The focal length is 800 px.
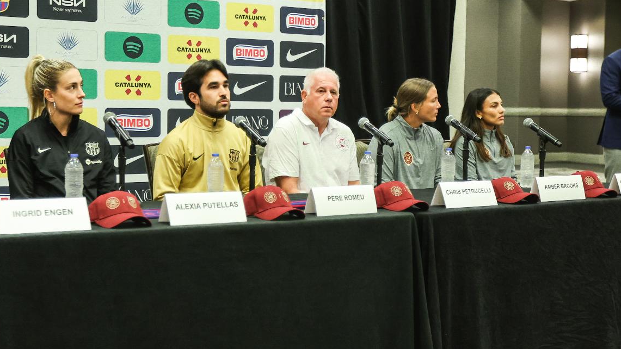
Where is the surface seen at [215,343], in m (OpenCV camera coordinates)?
(-0.24, 0.42, 1.97)

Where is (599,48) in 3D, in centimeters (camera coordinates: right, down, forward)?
(464, -203, 1296)

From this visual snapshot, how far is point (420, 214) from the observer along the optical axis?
2288 millimetres

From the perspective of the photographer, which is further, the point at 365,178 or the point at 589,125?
the point at 589,125

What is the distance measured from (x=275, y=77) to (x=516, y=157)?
8.11 meters

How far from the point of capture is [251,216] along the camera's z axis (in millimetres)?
2127

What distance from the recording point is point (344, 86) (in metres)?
5.59

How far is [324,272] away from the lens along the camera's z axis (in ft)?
6.94

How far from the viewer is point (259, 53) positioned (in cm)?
498

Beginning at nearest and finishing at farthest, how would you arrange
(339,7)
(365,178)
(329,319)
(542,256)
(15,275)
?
1. (15,275)
2. (329,319)
3. (542,256)
4. (365,178)
5. (339,7)

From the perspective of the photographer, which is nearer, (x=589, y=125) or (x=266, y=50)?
(x=266, y=50)

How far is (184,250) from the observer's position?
1.91m

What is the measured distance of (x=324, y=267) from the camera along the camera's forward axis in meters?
2.12

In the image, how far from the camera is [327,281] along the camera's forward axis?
6.96 feet

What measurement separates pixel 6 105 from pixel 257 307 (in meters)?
2.76

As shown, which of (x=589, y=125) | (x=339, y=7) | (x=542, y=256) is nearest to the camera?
(x=542, y=256)

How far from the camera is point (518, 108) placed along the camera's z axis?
12.5m

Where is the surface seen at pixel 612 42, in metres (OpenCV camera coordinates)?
(4.84, -2.13, 12.95)

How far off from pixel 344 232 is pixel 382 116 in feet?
12.1

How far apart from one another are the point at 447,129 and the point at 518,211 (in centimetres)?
390

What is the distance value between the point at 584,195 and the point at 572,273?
28cm

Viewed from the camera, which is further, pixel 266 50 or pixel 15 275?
pixel 266 50

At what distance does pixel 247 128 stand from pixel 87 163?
0.88 metres
